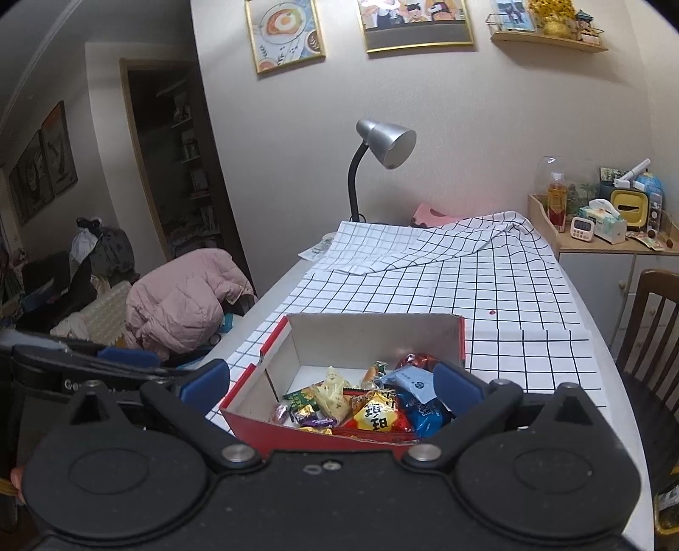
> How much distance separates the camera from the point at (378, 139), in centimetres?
Depth: 82.0 centimetres.
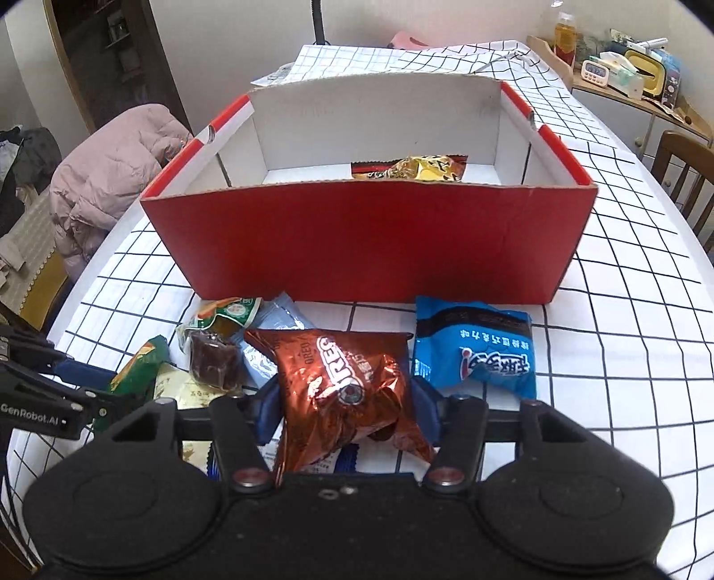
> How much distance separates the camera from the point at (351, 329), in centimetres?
Depth: 23.2 centimetres.
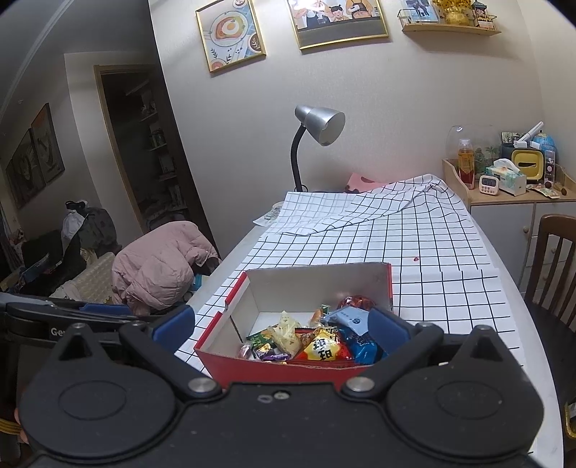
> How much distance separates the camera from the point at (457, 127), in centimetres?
Depth: 82.9 centimetres.
